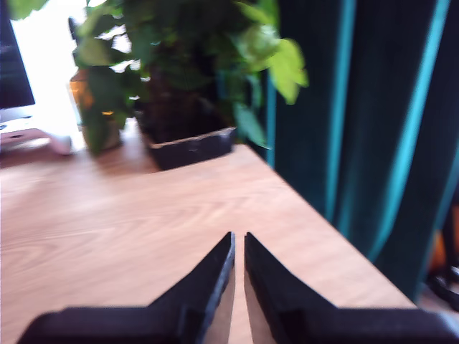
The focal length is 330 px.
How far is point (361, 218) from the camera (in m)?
0.755
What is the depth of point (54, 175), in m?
0.462
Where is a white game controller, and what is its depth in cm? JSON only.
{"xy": [19, 130], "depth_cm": 49.8}
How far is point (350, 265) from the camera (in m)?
0.291
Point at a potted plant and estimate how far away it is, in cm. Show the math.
Location: (188, 82)
Edge pixels: (88, 84), (307, 84)
Span in pixels = 307 - 88 = 219 px
Real span ≈ 26.0 cm
Depth = focal length × real span / span in pixels = 330 × 26.0 / 219 = 39.2 cm
